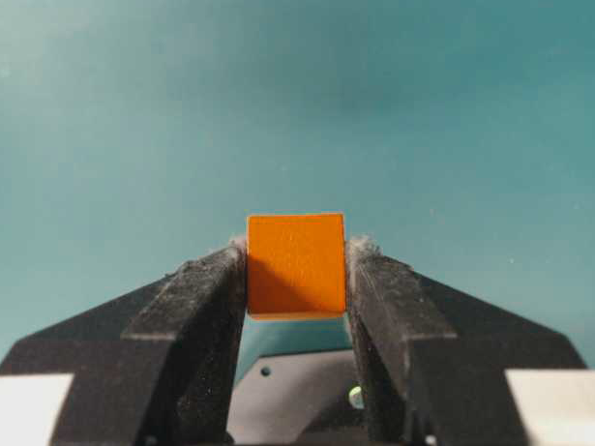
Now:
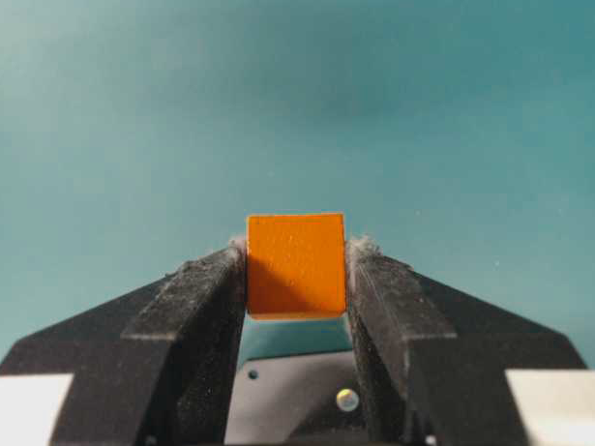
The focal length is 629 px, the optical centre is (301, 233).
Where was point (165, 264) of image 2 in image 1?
[177, 264]
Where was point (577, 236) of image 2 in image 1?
[586, 232]
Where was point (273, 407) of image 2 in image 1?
[284, 404]
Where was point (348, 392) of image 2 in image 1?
[359, 389]
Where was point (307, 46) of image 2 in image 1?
[314, 46]
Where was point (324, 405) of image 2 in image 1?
[336, 403]
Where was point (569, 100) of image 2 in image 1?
[578, 96]
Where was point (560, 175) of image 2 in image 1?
[569, 172]
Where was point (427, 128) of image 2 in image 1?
[435, 126]
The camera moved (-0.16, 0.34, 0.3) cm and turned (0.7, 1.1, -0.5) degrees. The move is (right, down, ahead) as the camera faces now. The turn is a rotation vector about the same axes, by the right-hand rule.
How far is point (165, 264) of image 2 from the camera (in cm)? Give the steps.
Match in image 1: (177, 264)
Lens distortion: small
With the camera's turn undone = (177, 264) rotated by (-0.7, -1.1, 0.5) degrees = (164, 271)
Shift in y = 271 - 264 = 7 px, too small to triangulate
Estimated depth ~ 33.3 cm
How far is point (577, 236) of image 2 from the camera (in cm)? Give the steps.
Match in image 1: (586, 232)
Lens distortion: small
With the camera's turn undone = (586, 232) rotated by (-0.7, -1.1, 0.5) degrees = (572, 242)
Shift in y = 242 - 236 = 6 px, too small to triangulate
Estimated depth ~ 32.2 cm
